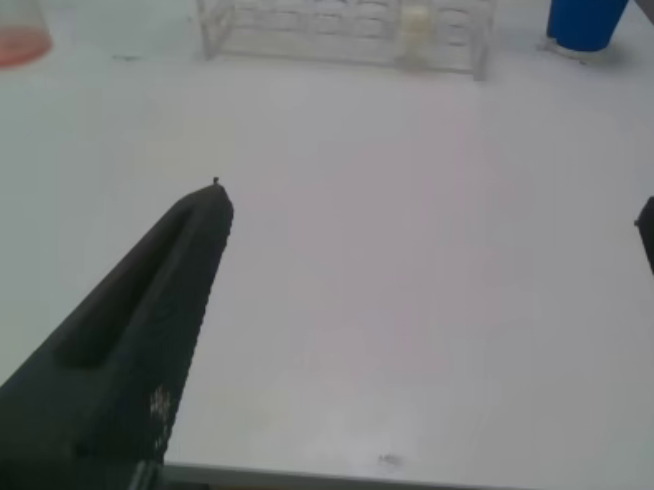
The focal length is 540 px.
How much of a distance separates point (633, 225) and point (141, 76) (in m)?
0.38

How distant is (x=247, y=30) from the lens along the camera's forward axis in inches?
18.63

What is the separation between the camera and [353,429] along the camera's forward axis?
0.23 metres

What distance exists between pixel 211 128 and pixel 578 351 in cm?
28.1

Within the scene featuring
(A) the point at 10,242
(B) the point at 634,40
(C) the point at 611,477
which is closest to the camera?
(C) the point at 611,477

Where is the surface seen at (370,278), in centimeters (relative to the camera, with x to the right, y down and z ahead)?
(2.4, 1.8, 29.0)

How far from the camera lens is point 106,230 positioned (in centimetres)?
32.1

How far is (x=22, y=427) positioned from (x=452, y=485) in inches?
7.29

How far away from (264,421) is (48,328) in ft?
0.39

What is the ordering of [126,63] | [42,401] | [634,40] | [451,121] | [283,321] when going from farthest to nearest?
[634,40]
[126,63]
[451,121]
[283,321]
[42,401]

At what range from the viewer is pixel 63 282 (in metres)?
0.29

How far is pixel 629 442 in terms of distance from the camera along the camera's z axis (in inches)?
8.70

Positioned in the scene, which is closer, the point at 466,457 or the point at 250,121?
the point at 466,457

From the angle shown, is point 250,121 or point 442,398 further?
point 250,121

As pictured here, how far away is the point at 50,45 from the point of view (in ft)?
1.56

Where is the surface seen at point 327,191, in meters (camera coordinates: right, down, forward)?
(0.001, -0.034, 0.340)

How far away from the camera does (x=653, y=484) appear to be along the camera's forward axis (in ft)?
0.69

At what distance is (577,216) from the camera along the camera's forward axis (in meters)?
0.32

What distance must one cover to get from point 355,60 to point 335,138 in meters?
0.11

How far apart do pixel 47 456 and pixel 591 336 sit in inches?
10.06

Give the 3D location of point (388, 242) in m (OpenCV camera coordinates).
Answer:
(0.036, -0.002, 0.309)

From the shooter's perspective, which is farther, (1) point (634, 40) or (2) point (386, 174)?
(1) point (634, 40)

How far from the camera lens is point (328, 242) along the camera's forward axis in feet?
1.02
